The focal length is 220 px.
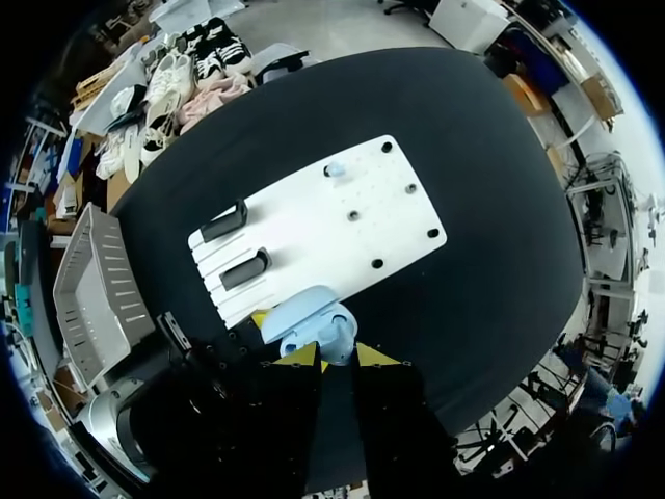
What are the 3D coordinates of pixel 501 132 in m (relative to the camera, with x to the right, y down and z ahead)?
(0.297, -0.233, 0.262)

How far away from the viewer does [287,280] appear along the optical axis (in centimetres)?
24.5

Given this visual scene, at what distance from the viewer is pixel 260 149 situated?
0.247 m

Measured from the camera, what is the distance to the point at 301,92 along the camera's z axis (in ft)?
0.810

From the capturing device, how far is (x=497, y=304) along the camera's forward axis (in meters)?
0.268

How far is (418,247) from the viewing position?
0.824ft

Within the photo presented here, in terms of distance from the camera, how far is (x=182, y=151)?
0.242m

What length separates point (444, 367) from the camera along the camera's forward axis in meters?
0.267

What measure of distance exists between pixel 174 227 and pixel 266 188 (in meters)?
0.151

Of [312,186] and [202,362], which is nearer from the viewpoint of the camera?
[202,362]

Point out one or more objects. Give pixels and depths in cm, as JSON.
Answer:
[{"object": "case", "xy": [309, 322], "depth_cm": 11.8}]

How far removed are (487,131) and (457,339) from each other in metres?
0.345

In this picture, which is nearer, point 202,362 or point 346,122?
point 202,362

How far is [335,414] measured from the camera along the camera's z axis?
10.24 inches

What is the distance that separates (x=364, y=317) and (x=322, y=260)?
0.281 feet

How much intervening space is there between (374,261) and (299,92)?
0.871ft

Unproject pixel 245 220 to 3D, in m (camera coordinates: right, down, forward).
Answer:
(-0.104, -0.045, 0.230)

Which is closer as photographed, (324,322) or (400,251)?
(324,322)
